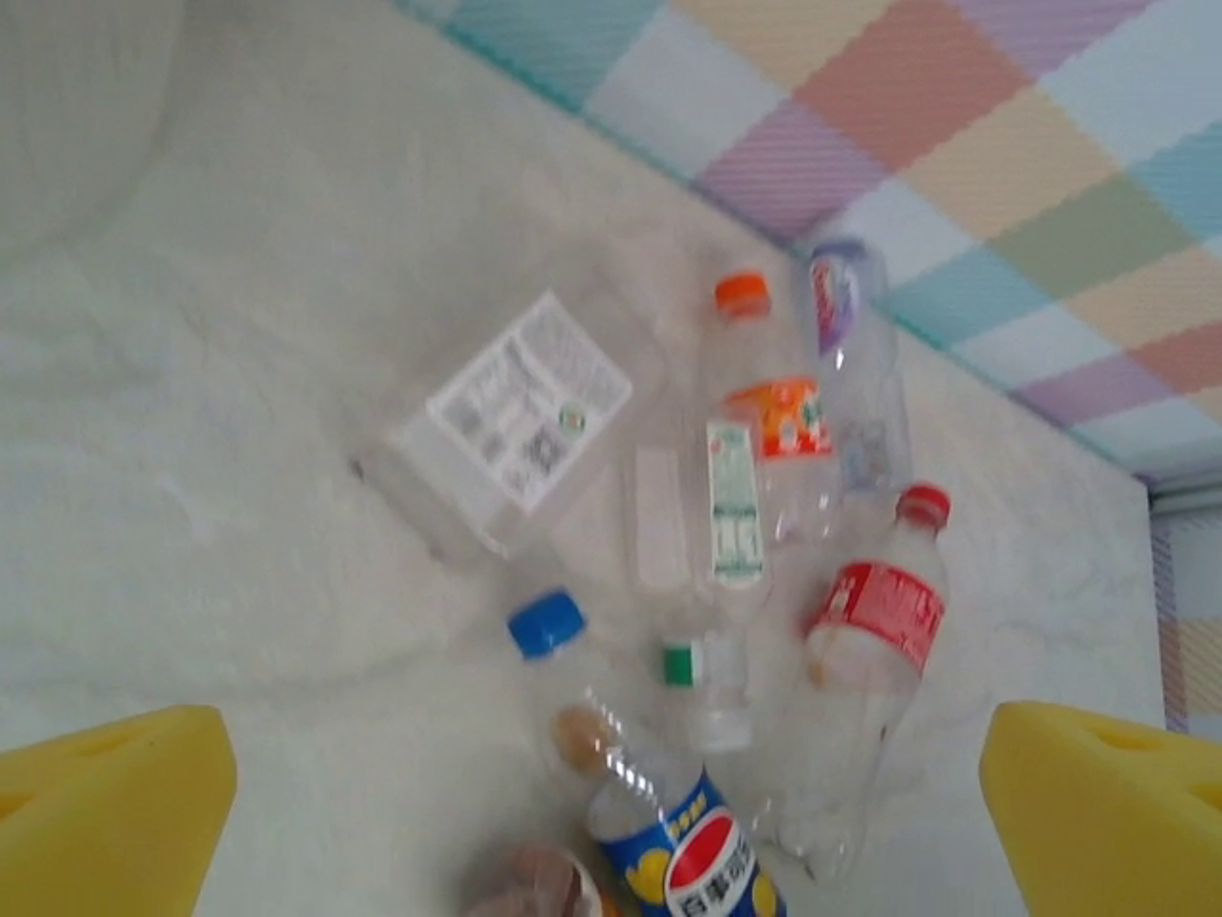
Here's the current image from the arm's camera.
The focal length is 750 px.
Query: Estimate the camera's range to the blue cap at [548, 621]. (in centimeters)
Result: It's 30.6 cm away.
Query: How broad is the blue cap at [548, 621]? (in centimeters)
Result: roughly 2.9 cm
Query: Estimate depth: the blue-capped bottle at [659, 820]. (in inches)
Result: About 11.7 in from the camera.
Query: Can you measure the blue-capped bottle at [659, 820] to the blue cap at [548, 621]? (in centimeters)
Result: I'd say 9.0 cm.
